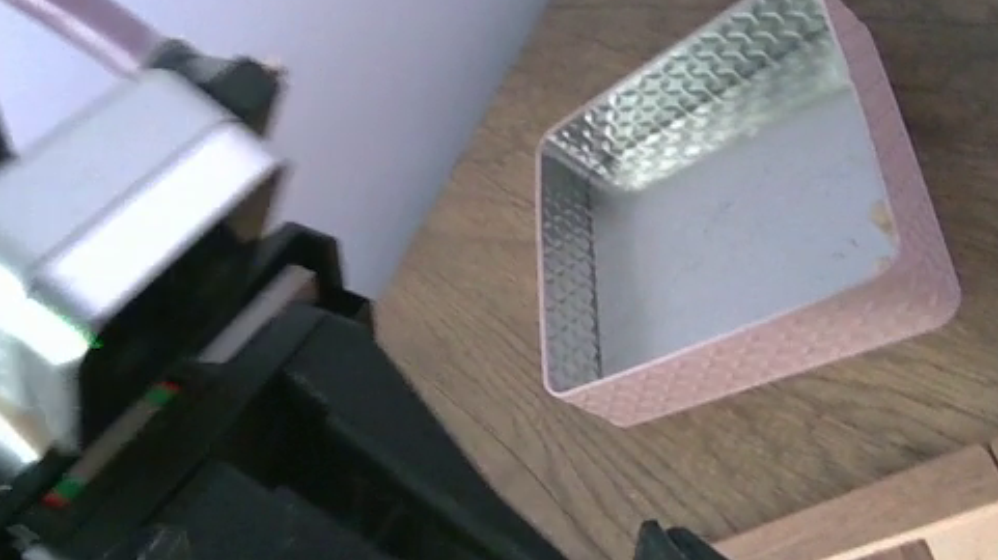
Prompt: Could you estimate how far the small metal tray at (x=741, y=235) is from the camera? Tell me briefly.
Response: The depth of the small metal tray at (x=741, y=235) is 39.8cm.

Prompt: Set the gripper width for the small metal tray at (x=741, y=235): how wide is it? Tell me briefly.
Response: Measured across, the small metal tray at (x=741, y=235) comes to 18.2cm.

